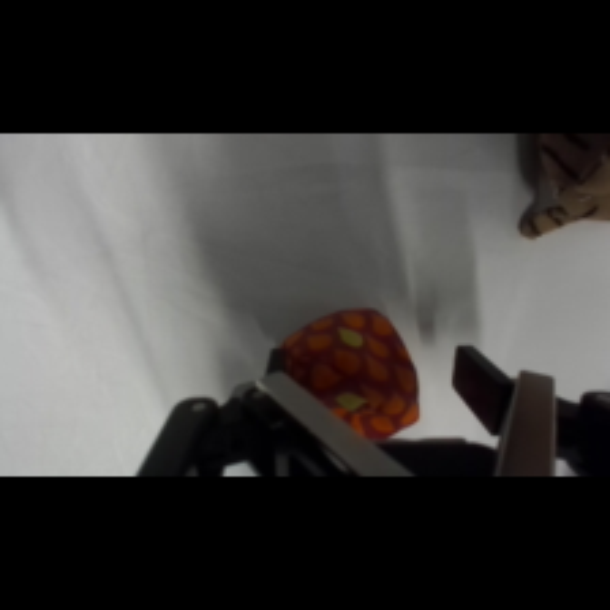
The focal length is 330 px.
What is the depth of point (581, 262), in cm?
17.5
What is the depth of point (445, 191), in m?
0.17
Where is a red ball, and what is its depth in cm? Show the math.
Position in the image: (352, 371)
Edges: (314, 323), (413, 421)
Span in the image = sqrt((413 - 314)^2 + (421 - 323)^2) = 139 px
Actual span: about 5.9 cm
Distance = focal length * actual span / span in the image = 330 * 5.9 / 139 = 14.0 cm
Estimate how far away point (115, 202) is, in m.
0.16
